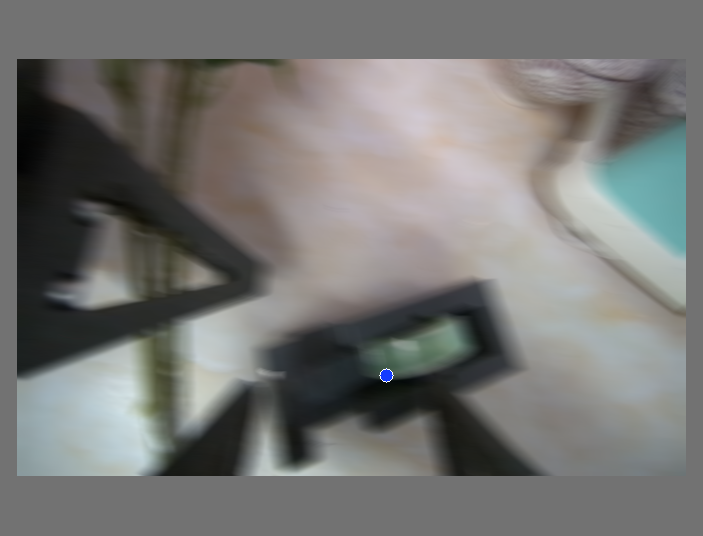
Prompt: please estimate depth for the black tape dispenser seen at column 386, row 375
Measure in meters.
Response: 0.10

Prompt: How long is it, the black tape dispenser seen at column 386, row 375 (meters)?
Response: 0.11

